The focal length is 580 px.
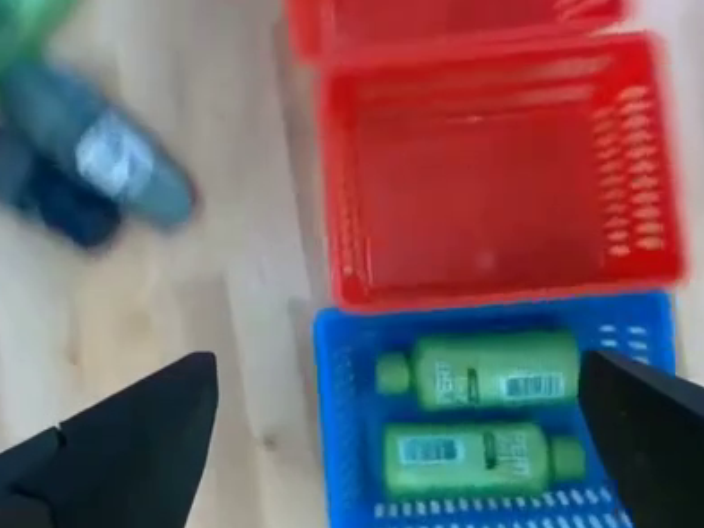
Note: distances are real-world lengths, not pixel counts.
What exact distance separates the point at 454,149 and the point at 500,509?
183 mm

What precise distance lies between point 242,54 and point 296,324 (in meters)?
0.15

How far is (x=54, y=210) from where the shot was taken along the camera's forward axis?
30.1 centimetres

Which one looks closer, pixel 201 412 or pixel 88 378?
pixel 201 412

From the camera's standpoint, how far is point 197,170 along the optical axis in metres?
0.32

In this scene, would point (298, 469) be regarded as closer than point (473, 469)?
No

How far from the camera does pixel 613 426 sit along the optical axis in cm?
9.5

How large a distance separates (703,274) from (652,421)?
26.0 cm

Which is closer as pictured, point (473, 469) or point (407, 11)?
point (473, 469)

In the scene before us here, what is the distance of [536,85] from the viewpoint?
28.9 centimetres

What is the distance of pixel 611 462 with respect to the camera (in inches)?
3.78

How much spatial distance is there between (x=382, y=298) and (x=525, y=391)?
0.269ft

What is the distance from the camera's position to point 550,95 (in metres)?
0.30

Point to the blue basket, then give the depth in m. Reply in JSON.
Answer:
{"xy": [489, 423], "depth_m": 0.286}

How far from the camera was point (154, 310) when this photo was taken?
318 millimetres

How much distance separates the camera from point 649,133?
0.865 ft

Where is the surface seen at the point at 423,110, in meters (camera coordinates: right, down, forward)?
(0.037, -0.079, 0.304)

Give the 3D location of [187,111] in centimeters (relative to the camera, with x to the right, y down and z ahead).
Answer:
(-9.1, -8.4, 32.5)
